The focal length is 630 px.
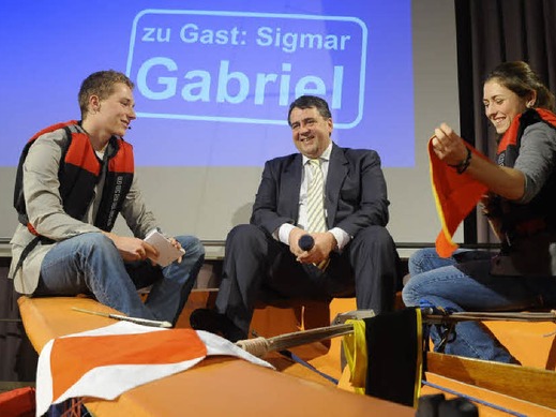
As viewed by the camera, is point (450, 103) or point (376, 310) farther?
point (450, 103)

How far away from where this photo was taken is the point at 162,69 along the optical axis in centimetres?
315

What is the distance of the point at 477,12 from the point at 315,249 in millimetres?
2121

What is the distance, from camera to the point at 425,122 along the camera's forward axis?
3.16 m

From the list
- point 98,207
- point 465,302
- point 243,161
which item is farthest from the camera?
point 243,161

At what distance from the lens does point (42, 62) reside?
317cm

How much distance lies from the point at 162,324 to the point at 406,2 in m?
2.69

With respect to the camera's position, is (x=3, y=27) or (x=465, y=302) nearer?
(x=465, y=302)

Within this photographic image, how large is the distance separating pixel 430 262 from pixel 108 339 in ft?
4.41

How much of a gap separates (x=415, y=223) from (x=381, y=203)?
805 millimetres

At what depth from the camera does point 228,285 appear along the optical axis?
1.99m

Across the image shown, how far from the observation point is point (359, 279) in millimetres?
1977

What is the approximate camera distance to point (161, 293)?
2.05 meters

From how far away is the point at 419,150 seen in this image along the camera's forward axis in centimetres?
311

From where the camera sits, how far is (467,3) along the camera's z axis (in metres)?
3.55

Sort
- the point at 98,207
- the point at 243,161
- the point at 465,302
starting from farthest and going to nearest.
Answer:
the point at 243,161, the point at 98,207, the point at 465,302

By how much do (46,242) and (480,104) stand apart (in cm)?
236

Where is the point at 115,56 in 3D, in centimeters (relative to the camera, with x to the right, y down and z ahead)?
(-81, -75, 316)

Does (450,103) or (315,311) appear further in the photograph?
(450,103)

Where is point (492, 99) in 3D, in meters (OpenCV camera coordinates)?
(0.64, -0.32, 1.87)

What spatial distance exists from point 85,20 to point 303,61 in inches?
44.3

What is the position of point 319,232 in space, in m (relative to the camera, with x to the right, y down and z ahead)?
(0.15, 0.08, 2.26)

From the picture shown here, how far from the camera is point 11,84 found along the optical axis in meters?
3.15
